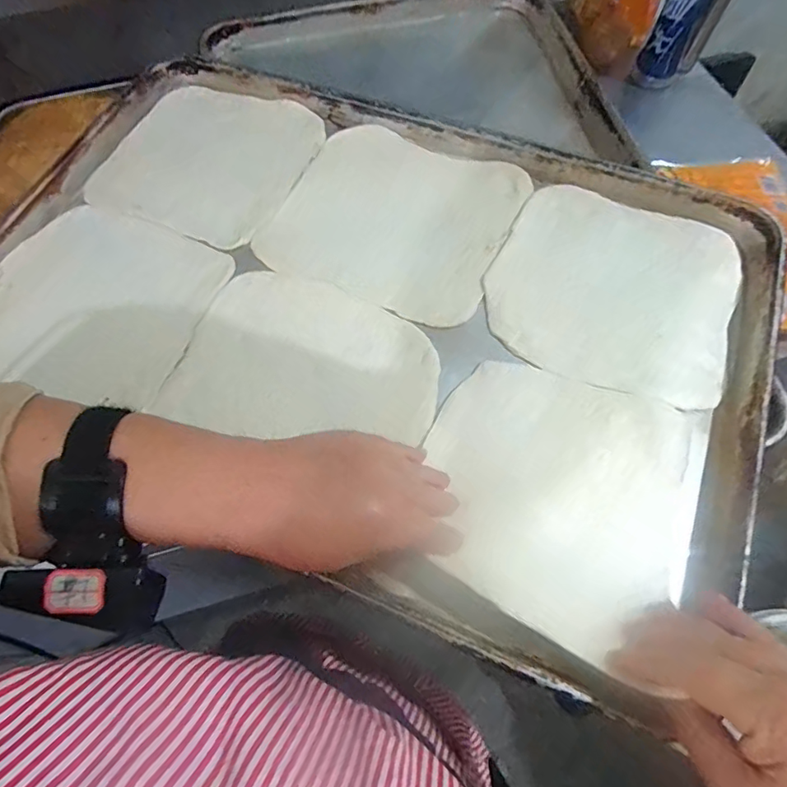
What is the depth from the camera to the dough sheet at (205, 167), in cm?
49.6
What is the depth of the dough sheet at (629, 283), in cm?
41.1
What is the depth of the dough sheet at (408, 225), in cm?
45.3
